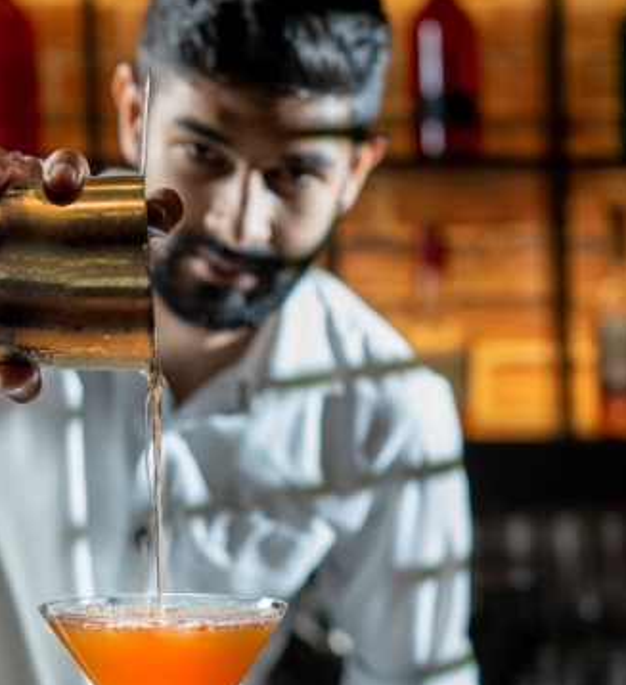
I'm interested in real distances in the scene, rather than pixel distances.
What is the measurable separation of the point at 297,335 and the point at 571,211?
130cm

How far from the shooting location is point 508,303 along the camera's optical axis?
332cm

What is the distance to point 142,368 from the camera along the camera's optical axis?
3.75 feet

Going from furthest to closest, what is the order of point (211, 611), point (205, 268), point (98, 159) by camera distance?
point (98, 159) → point (205, 268) → point (211, 611)

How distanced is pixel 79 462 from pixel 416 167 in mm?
1460

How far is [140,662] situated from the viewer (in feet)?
3.64

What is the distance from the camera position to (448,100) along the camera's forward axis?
10.6 ft

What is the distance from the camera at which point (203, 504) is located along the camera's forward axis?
201 centimetres

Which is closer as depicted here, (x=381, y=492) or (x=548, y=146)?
(x=381, y=492)

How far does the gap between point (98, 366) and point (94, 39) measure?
84.5 inches

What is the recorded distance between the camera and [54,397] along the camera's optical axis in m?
1.90

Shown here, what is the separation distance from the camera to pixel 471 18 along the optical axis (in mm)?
3302

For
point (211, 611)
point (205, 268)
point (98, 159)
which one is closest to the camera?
point (211, 611)

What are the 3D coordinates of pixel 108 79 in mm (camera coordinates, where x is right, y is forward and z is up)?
(-340, 3208, 437)

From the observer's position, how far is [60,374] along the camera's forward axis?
1885 millimetres

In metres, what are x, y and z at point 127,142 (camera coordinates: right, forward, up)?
(-0.19, 1.97, 0.20)

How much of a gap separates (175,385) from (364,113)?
35 cm

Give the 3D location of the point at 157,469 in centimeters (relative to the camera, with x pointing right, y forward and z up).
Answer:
(-10, 121, -8)

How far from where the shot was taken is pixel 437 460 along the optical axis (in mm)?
2041

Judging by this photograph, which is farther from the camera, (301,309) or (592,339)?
(592,339)

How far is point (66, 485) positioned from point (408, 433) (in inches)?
14.9

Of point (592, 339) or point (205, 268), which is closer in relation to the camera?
point (205, 268)

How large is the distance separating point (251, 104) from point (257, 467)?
0.39m
